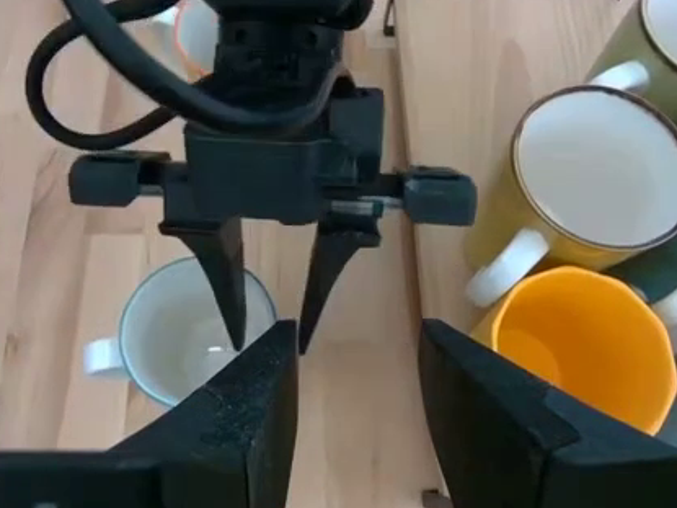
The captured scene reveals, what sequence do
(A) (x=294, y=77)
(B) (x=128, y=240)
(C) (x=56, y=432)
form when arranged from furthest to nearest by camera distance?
(B) (x=128, y=240) → (C) (x=56, y=432) → (A) (x=294, y=77)

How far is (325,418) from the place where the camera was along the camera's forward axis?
1.229 feet

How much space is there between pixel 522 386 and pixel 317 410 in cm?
31.7

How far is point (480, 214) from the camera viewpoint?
0.339 meters

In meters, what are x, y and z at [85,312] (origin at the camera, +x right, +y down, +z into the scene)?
(-0.189, 0.044, 0.385)

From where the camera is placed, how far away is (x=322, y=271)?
255mm

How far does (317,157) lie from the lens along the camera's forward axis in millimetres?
177

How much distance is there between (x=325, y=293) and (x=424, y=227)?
0.143 meters

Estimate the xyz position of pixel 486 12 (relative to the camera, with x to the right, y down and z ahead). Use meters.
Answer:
(0.126, -0.206, 0.454)

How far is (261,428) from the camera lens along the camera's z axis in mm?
66

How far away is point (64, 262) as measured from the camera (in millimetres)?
397

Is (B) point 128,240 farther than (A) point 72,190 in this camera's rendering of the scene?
Yes

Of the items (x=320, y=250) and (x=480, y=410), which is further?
(x=320, y=250)

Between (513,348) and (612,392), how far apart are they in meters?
0.065

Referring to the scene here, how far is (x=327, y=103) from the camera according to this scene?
0.181 meters

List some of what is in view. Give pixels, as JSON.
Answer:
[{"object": "white mug", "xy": [175, 340]}]

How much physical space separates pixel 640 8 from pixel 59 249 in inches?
16.73

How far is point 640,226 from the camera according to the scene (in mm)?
264
